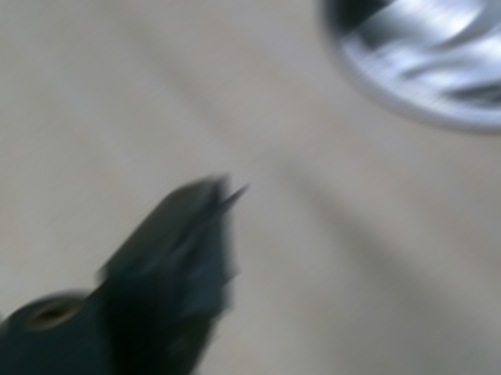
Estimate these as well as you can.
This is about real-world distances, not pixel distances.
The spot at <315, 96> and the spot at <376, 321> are 9 cm apart.
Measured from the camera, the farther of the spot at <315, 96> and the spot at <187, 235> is the spot at <315, 96>.
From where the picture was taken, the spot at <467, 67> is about 19 cm away.
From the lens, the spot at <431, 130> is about 19 cm away.
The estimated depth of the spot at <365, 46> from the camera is 21 cm.
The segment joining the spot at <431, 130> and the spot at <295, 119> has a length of 5 cm.
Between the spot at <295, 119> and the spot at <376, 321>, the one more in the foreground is the spot at <376, 321>.
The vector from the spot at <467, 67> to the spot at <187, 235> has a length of 16 cm.
